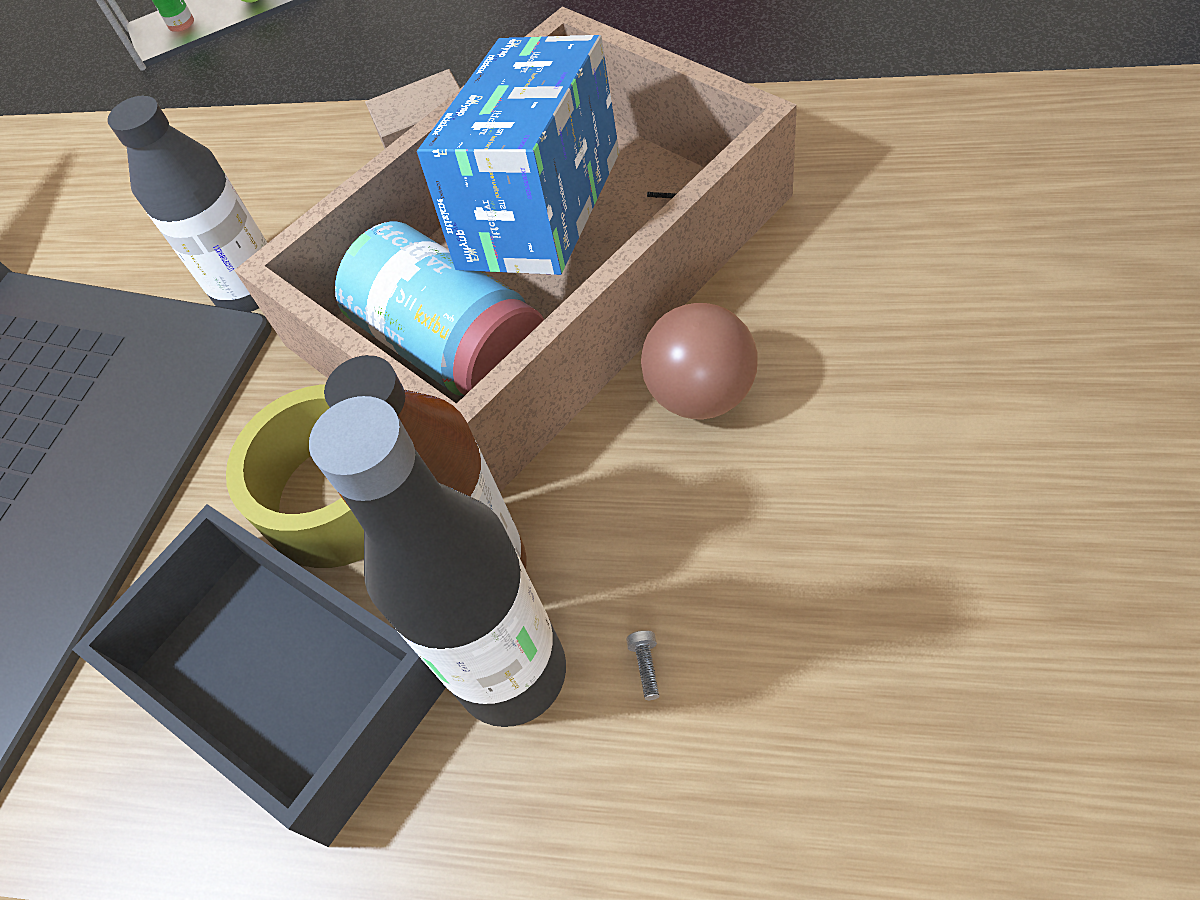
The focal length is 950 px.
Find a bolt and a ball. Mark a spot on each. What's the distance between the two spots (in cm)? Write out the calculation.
Bolt: pixel (645, 661), depth ≈ 48.0 cm
Ball: pixel (699, 361), depth ≈ 51.3 cm
Gap in the image plane ≈ 15.8 cm
Depth gap = 51.3 - 48.0 = 3.3 cm
Distance = sqrt(gap in the image plane^2 + depth gap^2) = sqrt(15.8^2 + 3.3^2) = 16.1 cm
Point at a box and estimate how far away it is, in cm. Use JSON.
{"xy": [523, 154], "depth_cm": 48.5}
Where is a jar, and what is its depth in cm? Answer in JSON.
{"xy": [430, 306], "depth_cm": 54.5}
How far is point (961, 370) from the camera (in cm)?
55.8
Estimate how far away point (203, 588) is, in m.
0.54
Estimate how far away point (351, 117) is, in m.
0.76
